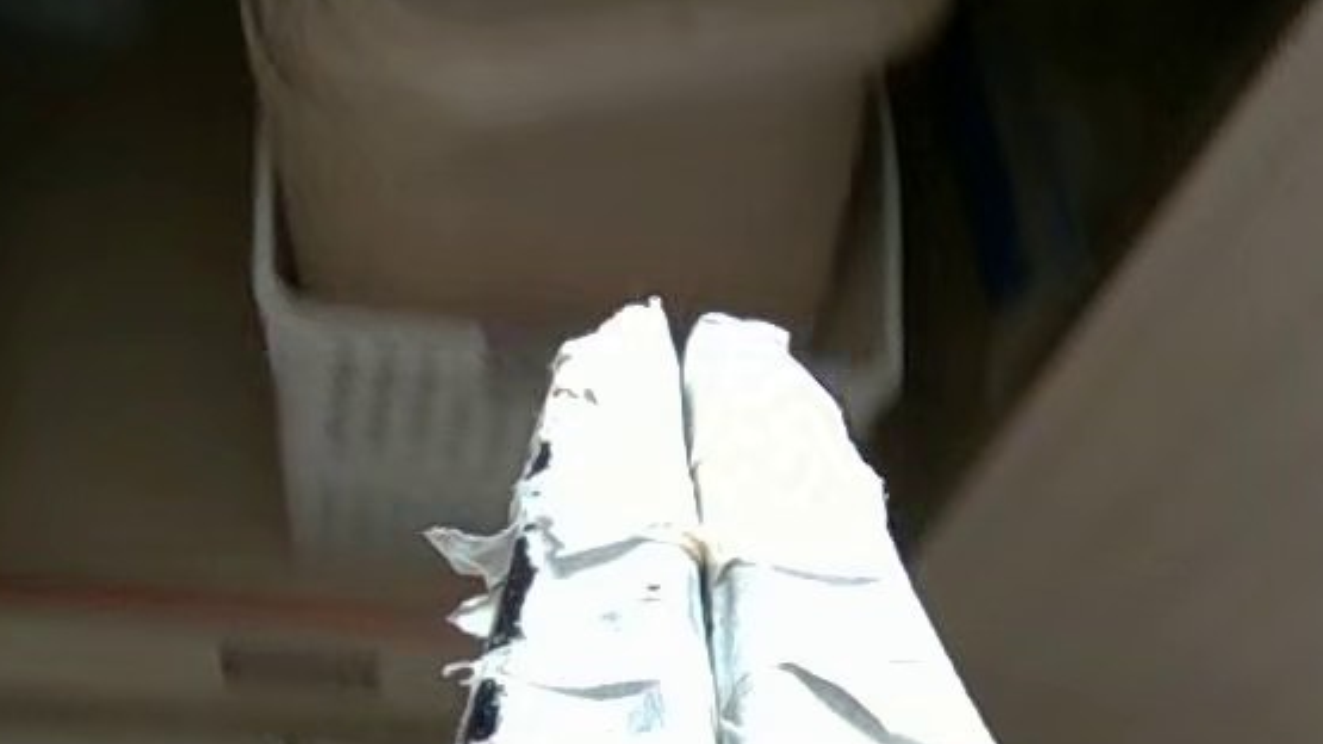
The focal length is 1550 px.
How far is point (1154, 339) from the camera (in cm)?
48.2
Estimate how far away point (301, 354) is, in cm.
60.0
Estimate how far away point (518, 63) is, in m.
0.512
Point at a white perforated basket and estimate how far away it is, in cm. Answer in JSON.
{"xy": [413, 389], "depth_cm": 62.2}
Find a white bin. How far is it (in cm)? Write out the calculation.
Pixel: (582, 13)
Edge pixels: (248, 35), (861, 111)
Size in pixels = √((861 - 248)² + (111 - 35)²) = 618 px
True size ≈ 22.5 cm
Depth = focal length · true size / size in pixels = 1550 · 22.5 / 618 = 56.4 cm
